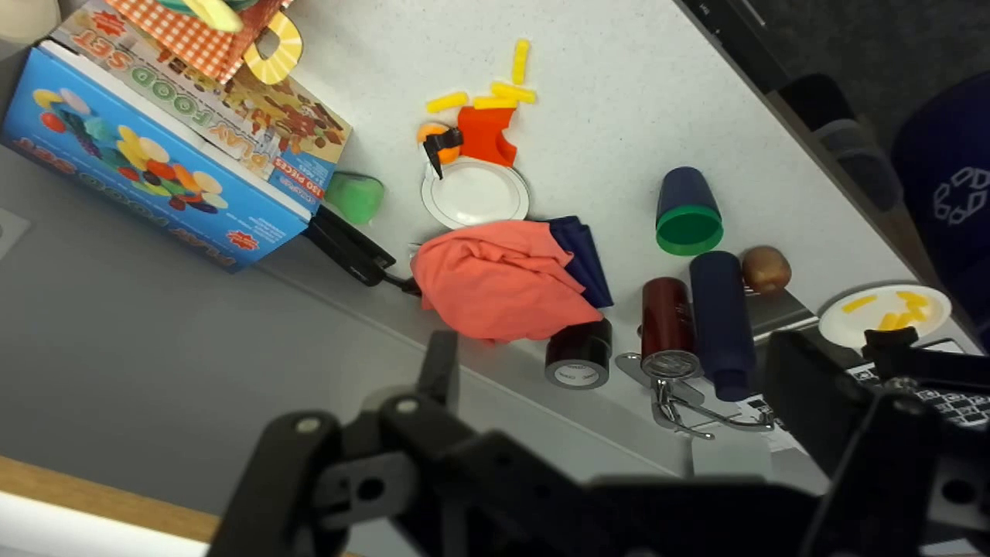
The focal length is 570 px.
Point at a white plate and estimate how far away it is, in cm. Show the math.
Position in the image: (479, 196)
Endpoints: (422, 198), (525, 183)
Size in pixels = sqrt((525 - 422)**2 + (198 - 183)**2) = 104 px
True size ~ 14.9 cm
Distance from the camera = focal length * true size / size in pixels = 570 * 14.9 / 104 = 81.7 cm
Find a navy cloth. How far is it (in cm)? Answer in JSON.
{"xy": [572, 233], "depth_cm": 83.4}
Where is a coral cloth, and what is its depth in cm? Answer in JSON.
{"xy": [500, 288], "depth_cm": 89.8}
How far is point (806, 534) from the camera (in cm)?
7.7
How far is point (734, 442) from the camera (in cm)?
127.6
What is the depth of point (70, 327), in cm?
66.4
